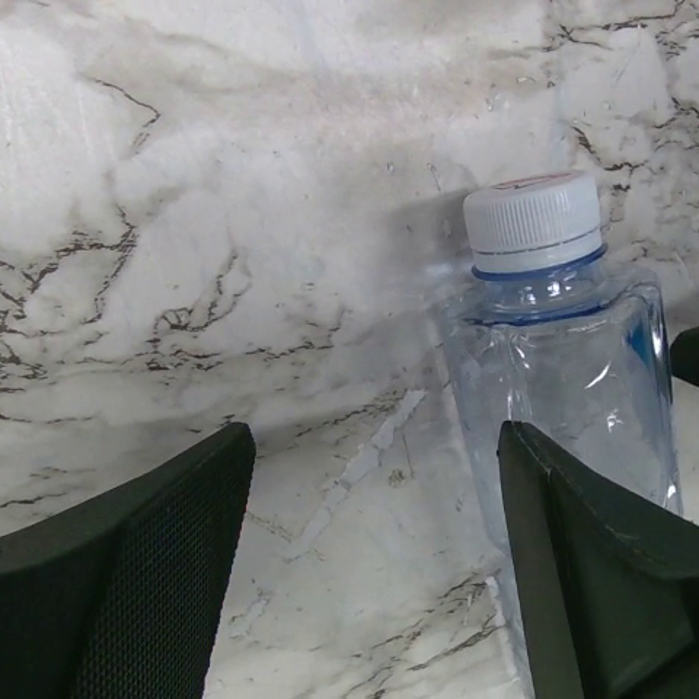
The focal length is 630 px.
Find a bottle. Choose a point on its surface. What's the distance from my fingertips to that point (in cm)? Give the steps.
Where the fingertips would meet: pixel (373, 436), depth: about 14.9 cm
Bottle: pixel (551, 328), depth: about 15.8 cm
Forward = object depth - fingertip depth = 15.8 - 14.9 = 0.9 cm
Right of the fingertips: about 4.4 cm
Down from the fingertips: about -2.6 cm
Distance = sqrt(forward^2 + right^2 + down^2) = sqrt(0.9^2 + 4.4^2 + (-2.6)^2) = 5.2 cm
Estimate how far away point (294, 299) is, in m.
0.165
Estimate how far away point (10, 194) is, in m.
0.134
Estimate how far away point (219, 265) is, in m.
0.155
